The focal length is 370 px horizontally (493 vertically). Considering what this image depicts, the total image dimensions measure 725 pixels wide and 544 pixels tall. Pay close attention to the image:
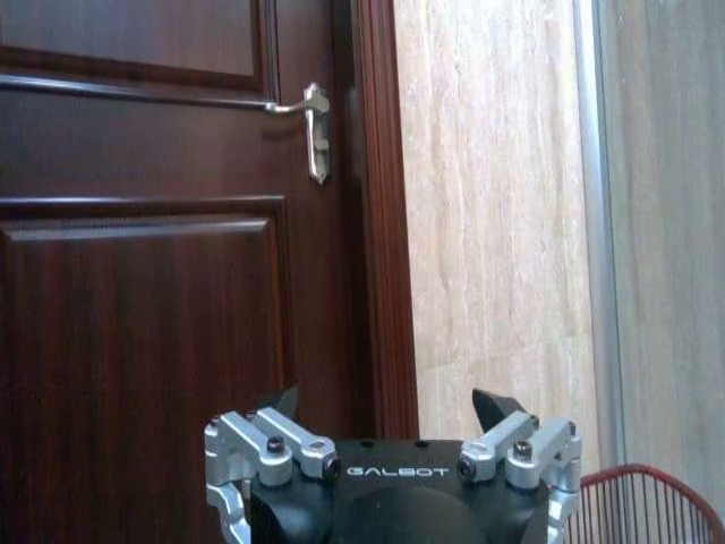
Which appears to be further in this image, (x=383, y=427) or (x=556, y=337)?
(x=556, y=337)

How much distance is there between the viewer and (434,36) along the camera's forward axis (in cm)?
73.4

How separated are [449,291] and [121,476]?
0.629 meters

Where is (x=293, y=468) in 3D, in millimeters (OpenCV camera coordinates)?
(-27, 53, 134)

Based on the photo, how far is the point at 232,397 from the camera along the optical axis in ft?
2.221

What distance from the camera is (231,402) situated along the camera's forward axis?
676 mm

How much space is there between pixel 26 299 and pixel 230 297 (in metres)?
0.297

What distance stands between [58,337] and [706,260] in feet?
5.185

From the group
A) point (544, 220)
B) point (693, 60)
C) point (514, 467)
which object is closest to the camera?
point (514, 467)

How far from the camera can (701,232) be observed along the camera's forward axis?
1072 millimetres

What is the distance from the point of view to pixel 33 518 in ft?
1.851

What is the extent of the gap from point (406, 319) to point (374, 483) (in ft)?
1.795

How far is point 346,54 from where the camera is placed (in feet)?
2.331

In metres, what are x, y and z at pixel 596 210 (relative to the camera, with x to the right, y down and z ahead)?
(0.549, -0.119, 0.867)

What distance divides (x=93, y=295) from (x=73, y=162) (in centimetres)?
16.4

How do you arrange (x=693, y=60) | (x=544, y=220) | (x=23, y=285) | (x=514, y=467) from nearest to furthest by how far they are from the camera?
(x=514, y=467) < (x=23, y=285) < (x=544, y=220) < (x=693, y=60)

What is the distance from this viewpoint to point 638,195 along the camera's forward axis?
955 mm

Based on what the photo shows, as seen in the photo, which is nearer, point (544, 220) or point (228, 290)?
point (228, 290)

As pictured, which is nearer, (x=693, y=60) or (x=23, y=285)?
(x=23, y=285)

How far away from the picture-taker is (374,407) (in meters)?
0.668

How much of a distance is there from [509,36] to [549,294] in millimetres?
440

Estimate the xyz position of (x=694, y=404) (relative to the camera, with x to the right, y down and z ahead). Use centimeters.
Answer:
(93.0, 27.0, 102.6)

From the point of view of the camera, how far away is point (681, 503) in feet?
2.194
